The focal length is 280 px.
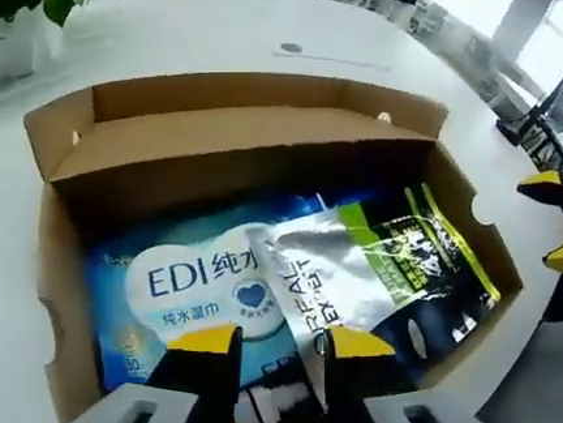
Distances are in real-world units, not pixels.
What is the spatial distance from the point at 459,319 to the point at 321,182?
0.138 meters

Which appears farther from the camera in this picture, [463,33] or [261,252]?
[463,33]

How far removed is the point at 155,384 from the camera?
0.064m

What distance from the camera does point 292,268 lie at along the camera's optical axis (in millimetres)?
148

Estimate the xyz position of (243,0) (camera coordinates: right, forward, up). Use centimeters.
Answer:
(-10.7, 58.4, 57.2)

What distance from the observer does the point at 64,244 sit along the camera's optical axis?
109 millimetres

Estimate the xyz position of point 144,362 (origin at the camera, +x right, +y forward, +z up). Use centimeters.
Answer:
(-7.6, 12.2, -8.4)

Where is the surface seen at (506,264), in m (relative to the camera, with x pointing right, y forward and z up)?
(0.180, 0.163, -0.045)

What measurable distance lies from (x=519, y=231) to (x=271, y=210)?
43.8cm

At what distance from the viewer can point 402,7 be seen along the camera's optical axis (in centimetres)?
245.7

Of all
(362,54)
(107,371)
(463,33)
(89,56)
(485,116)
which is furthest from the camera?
(463,33)

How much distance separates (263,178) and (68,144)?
0.458ft

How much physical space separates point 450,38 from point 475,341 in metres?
4.753

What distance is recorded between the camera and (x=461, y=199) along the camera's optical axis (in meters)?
0.199

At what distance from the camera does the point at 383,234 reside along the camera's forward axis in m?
0.174

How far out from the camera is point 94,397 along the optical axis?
0.275 ft

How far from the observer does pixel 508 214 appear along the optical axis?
0.350 m

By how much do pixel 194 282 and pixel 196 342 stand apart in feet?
0.212

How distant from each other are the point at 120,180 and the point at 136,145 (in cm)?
3.5

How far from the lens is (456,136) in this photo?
0.430m

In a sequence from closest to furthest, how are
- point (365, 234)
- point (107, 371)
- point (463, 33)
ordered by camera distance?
point (107, 371) < point (365, 234) < point (463, 33)

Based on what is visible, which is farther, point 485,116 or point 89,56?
point 485,116

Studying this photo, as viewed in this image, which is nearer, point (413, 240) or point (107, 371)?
point (107, 371)
